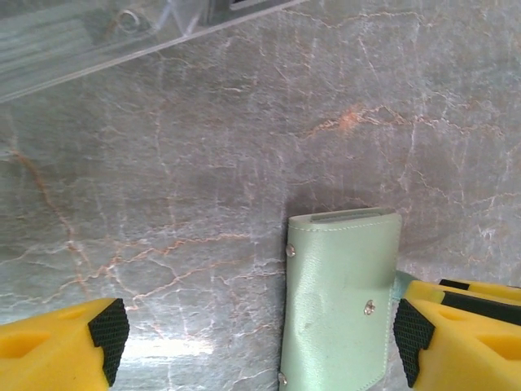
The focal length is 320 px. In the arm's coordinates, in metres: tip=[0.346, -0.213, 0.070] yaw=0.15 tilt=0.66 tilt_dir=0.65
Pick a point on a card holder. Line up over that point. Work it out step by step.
Card holder: at (343, 300)
Spot straight below the gripper: (188, 259)
Error right in the picture ≈ 0.076 m
Error up in the picture ≈ -0.033 m
Picture right, in the arm's axes = (cos(yaw), sin(yaw)) = (cos(0.15), sin(0.15)) = (0.989, 0.149)
Picture up, in the arm's axes = (-sin(yaw), cos(yaw)) = (-0.149, 0.989)
Move = error right × picture right + error up × picture up = 0.076 × (0.989, 0.149) + (-0.033) × (-0.149, 0.989) = (0.080, -0.021) m
New position = tip + move = (0.346, -0.213) + (0.080, -0.021) = (0.426, -0.234) m
Distance to move = √(0.080² + (-0.021)²) = 0.083 m
Lined up before moving (within 0.02 m)? 0.083 ≥ 0.02, so no
